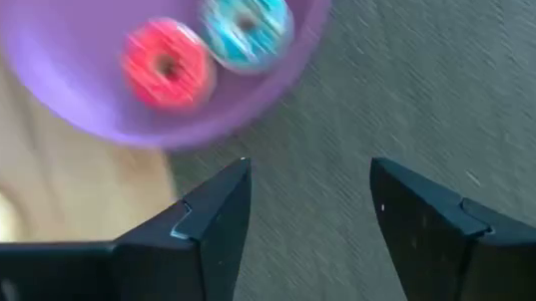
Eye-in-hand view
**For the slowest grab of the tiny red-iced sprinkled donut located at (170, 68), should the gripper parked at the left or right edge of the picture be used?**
Right.

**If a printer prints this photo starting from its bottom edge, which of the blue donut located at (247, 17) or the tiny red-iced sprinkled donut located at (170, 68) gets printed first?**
The tiny red-iced sprinkled donut.

